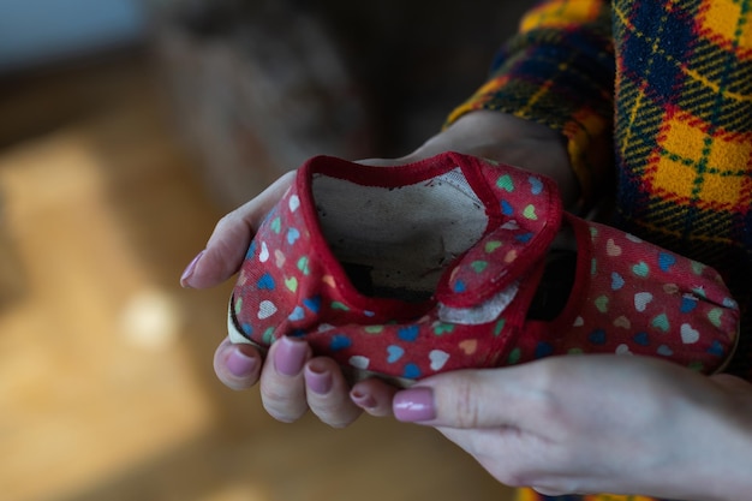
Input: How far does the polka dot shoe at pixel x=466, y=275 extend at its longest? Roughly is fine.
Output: It's 15 cm long.
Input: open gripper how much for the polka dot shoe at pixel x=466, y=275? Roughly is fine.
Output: Looks like 6 cm.
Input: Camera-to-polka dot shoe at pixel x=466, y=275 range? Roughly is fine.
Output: Roughly 37 cm from the viewpoint.
